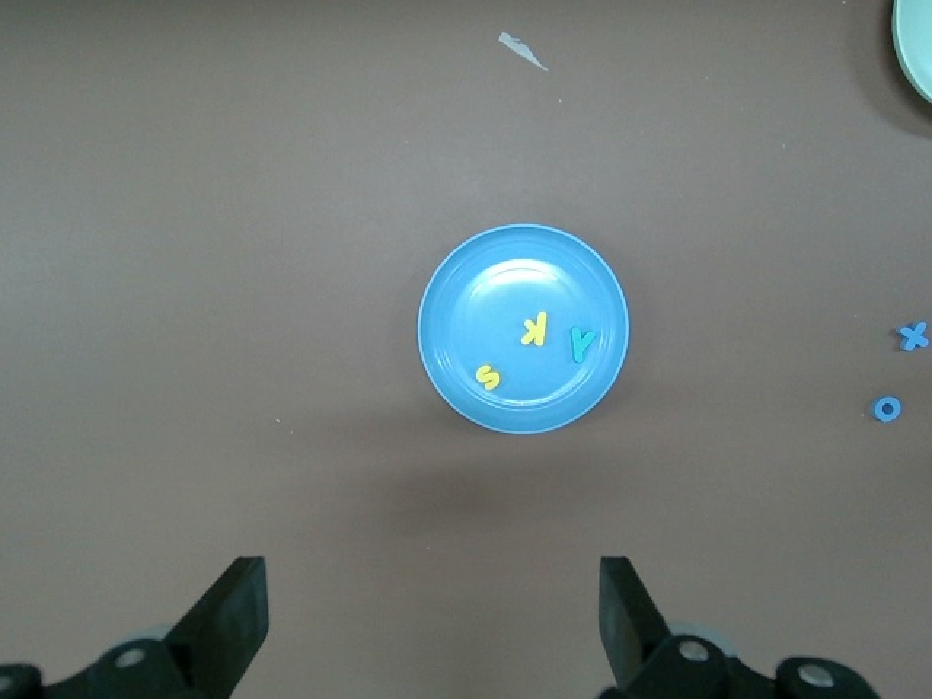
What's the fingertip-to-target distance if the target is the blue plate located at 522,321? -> 39.7 centimetres.
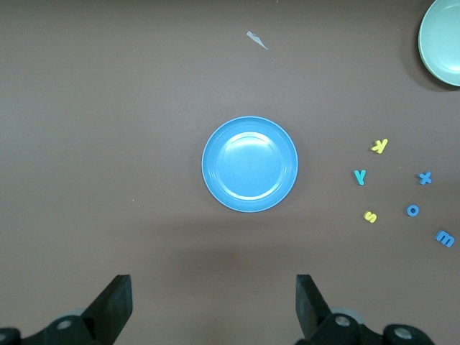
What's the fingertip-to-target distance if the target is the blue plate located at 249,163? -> 43.6 centimetres.
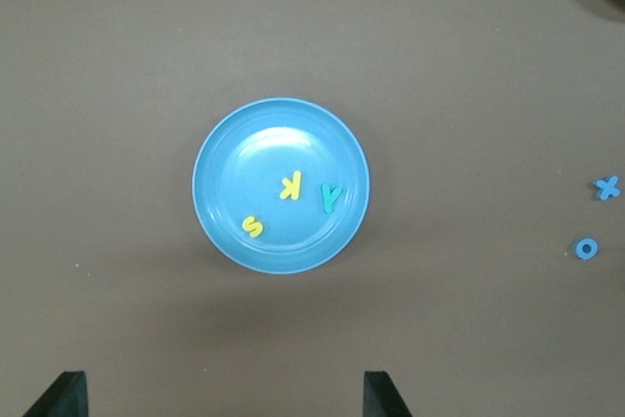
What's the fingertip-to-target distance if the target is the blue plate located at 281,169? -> 38.9 centimetres.
